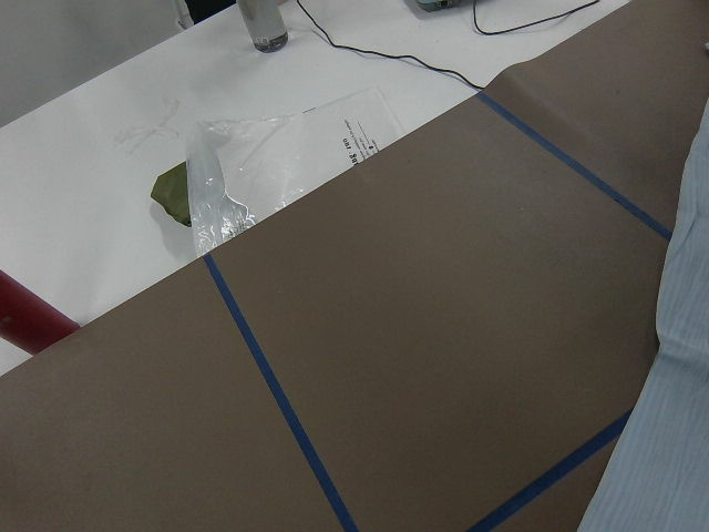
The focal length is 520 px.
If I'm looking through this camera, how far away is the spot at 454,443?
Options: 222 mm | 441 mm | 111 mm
441 mm
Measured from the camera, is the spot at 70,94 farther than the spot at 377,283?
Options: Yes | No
Yes
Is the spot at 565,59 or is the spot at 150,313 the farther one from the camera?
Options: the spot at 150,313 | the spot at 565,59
the spot at 565,59
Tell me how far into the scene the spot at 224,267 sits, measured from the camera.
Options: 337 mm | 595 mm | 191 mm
595 mm
